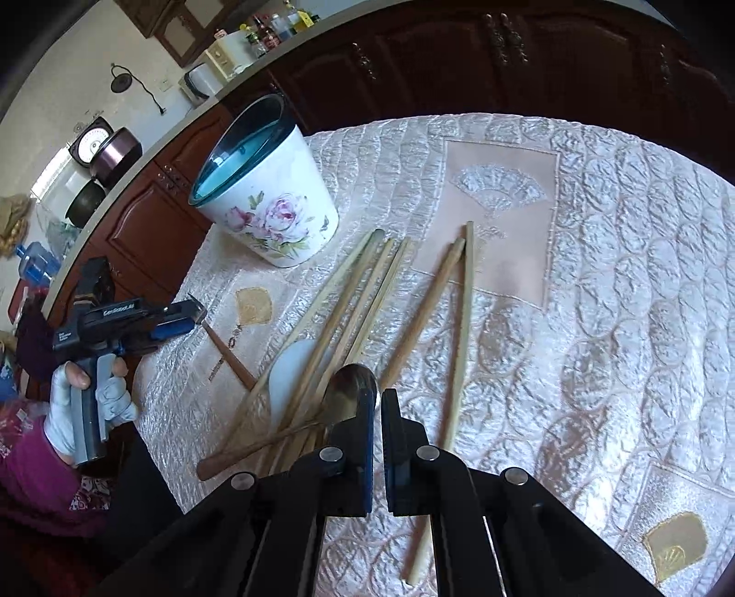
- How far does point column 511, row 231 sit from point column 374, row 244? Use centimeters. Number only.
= 10.9
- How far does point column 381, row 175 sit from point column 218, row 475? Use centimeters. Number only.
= 30.6
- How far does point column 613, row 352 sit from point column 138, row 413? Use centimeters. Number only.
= 48.4
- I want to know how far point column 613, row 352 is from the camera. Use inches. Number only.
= 4.6
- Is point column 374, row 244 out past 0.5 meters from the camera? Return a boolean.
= false
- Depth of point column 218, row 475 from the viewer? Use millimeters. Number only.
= 180
